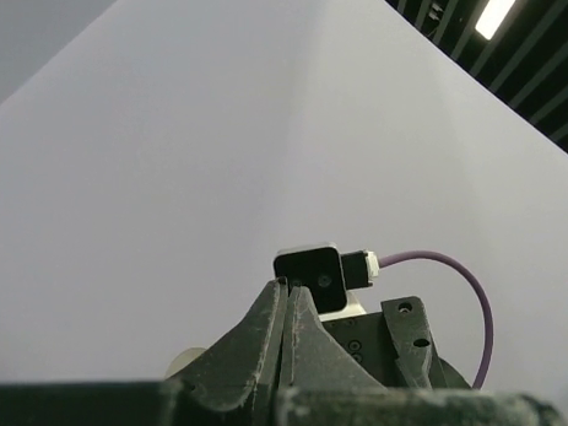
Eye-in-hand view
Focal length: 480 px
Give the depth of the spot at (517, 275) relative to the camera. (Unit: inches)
28.7 inches

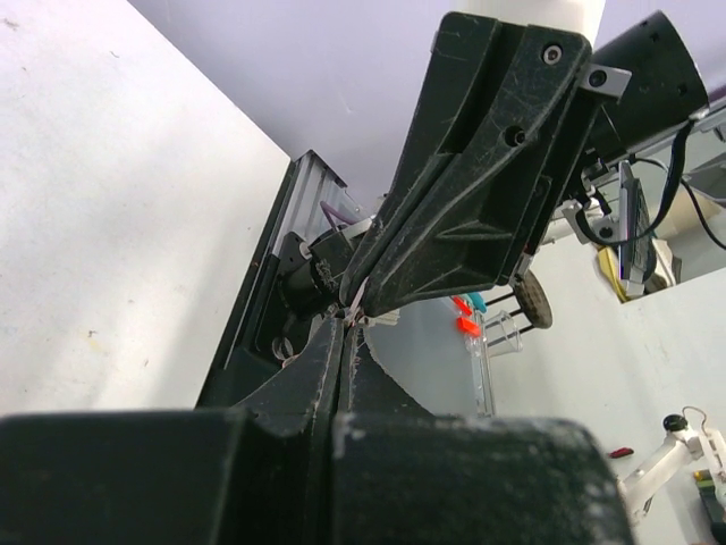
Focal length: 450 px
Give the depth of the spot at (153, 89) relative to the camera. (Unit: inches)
21.0 inches

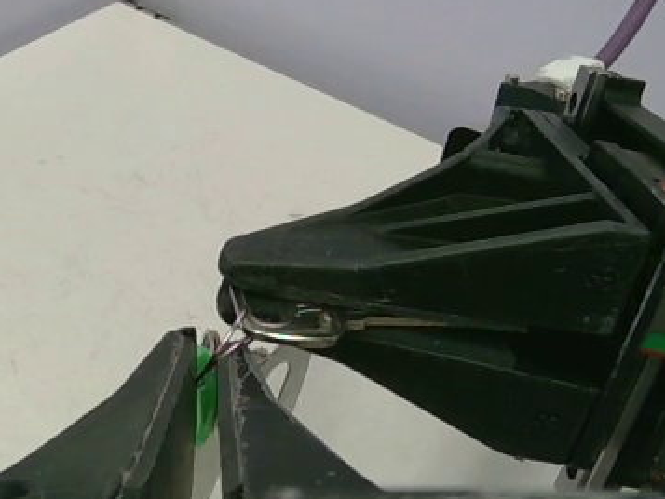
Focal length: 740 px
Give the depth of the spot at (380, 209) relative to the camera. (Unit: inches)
7.0 inches

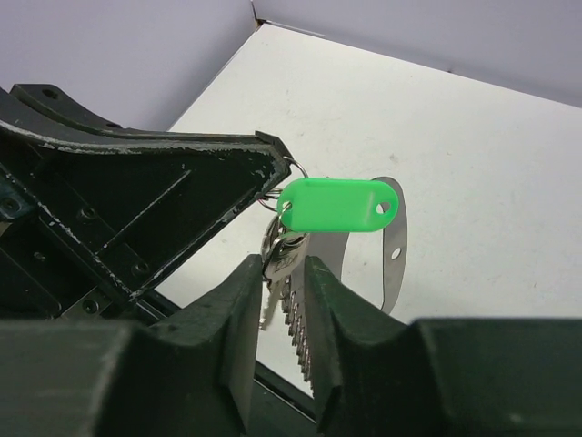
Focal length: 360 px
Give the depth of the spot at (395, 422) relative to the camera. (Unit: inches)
1.8 inches

